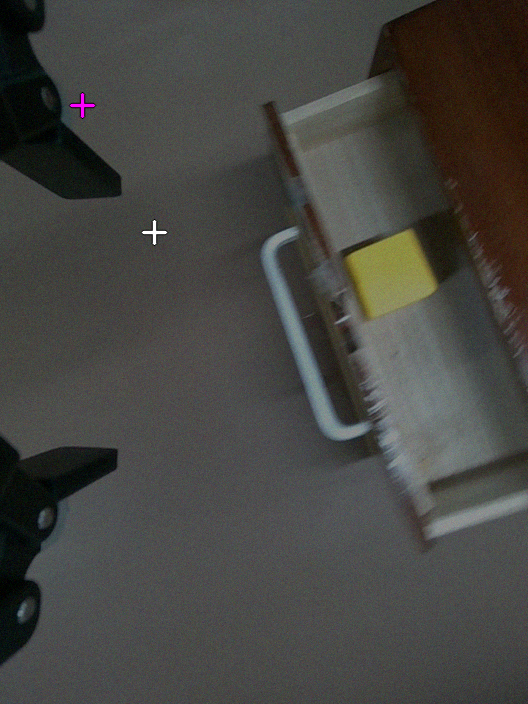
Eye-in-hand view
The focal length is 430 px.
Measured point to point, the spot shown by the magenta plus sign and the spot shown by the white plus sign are 7 inches apart.
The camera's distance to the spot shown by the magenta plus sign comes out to 20 inches.
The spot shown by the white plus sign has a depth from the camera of 19 inches.
